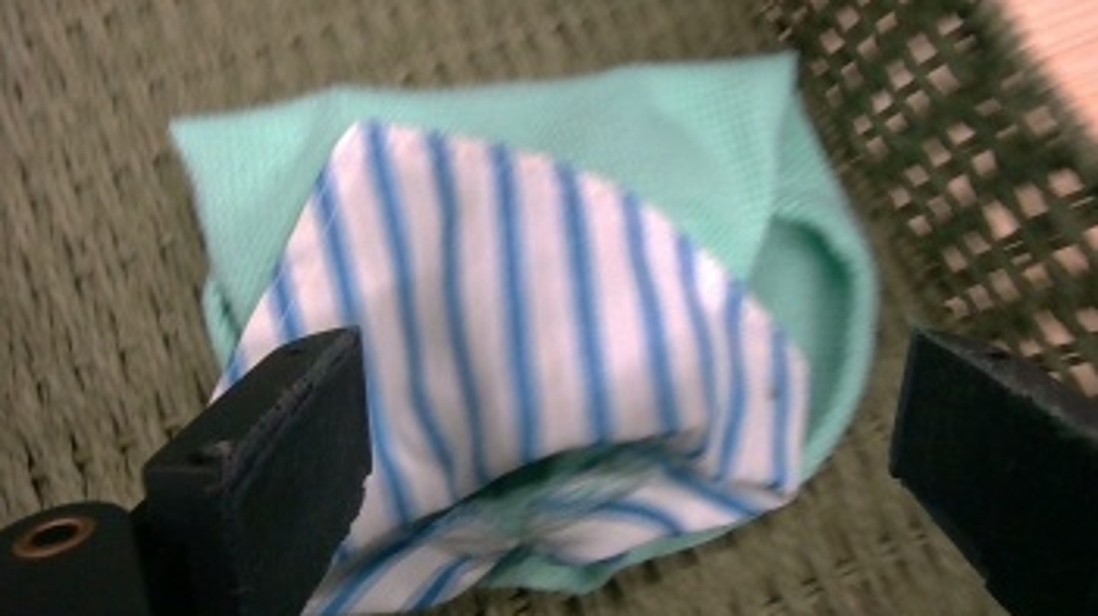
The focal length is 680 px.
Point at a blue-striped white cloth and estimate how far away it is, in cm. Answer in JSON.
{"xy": [564, 333], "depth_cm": 13.9}
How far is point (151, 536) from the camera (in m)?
0.063
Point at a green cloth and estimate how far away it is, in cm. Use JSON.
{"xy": [696, 129], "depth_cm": 16.9}
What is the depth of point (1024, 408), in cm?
7.2
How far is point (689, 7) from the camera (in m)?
0.213
